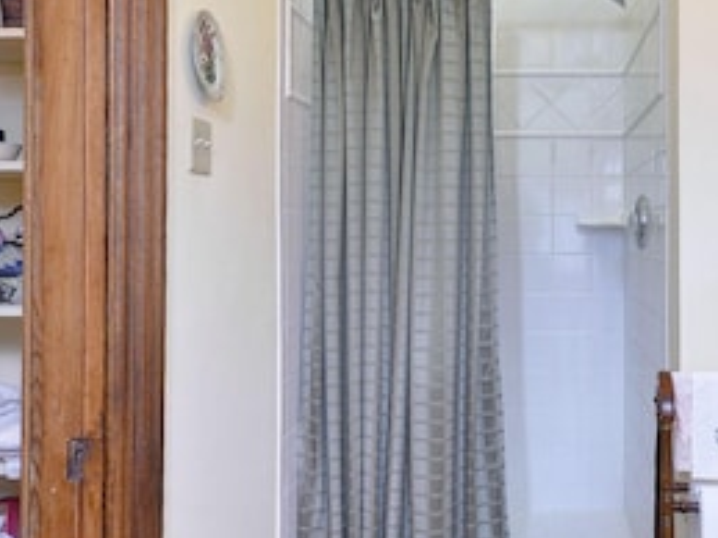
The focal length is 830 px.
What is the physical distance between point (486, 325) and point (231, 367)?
2.59ft

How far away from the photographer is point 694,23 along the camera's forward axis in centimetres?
188

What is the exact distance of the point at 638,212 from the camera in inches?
102

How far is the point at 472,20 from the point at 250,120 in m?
0.75

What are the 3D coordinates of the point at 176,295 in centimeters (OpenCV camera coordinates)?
(-34, 5, 169)

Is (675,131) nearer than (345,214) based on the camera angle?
Yes

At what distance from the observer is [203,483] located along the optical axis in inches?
72.0

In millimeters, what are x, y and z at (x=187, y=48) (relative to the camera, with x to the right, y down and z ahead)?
(-322, -433, 1716)

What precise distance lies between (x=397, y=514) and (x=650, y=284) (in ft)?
3.32

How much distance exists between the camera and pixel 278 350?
2.31 m

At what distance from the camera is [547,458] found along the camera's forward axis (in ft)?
10.2

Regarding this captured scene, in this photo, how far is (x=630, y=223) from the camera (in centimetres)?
277

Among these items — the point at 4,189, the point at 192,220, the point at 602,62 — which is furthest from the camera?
the point at 602,62

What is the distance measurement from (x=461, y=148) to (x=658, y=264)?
66cm

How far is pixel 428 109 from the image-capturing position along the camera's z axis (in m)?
2.39

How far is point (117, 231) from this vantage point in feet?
4.87

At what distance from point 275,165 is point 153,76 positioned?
72 cm

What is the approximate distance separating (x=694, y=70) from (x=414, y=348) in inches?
42.0

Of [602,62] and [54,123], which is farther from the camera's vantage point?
[602,62]

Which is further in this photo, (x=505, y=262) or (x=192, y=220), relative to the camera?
(x=505, y=262)

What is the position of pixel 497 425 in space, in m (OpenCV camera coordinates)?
(0.42, 0.46, 2.41)

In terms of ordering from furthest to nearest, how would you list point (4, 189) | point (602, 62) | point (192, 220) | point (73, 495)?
point (602, 62)
point (4, 189)
point (192, 220)
point (73, 495)

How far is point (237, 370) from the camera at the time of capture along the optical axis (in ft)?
6.58
